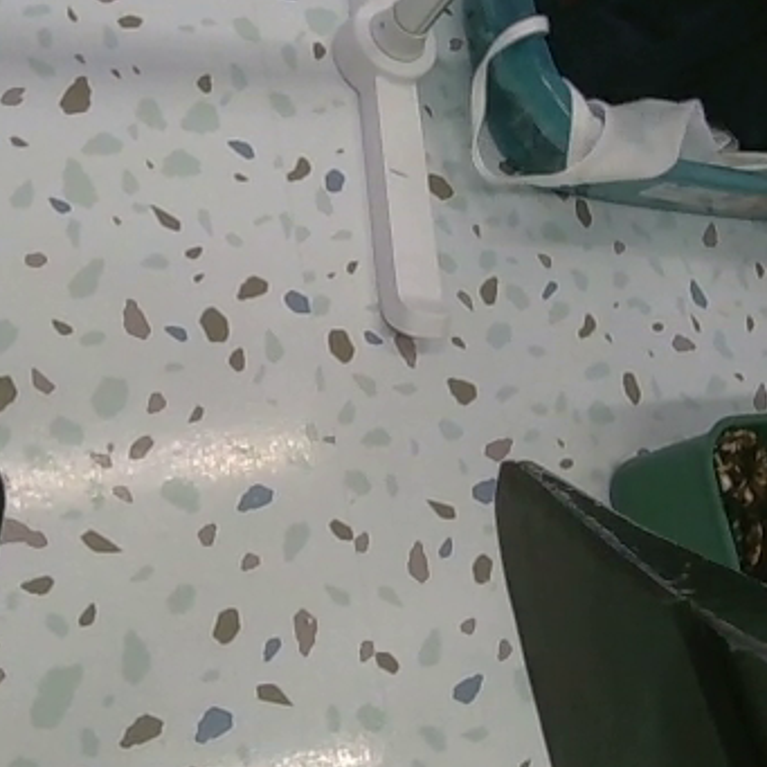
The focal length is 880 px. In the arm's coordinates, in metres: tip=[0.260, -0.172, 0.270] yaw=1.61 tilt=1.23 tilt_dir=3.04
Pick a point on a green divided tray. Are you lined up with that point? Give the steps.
Green divided tray: at (664, 491)
Where the gripper would land if lowered vertically: (35, 591)
Gap right in the image ≈ 0.319 m
Gap up in the image ≈ 0.059 m
Image right, in the arm's axes = (cos(yaw), sin(yaw)) = (cos(1.61), sin(1.61)) = (-0.039, 0.999)
Image up, in the arm's axes = (-sin(yaw), cos(yaw)) = (-0.999, -0.039)
Move = gap right × image right + gap up × image up = 0.319 × (-0.039, 0.999) + 0.059 × (-0.999, -0.039) = (-0.071, 0.316) m
New position = tip + move = (0.260, -0.172) + (-0.071, 0.316) = (0.189, 0.144) m
Length of the move = √((-0.071)² + 0.316²) = 0.324 m
Lined up (within 0.02 m)? 0.324 ≥ 0.02, so no
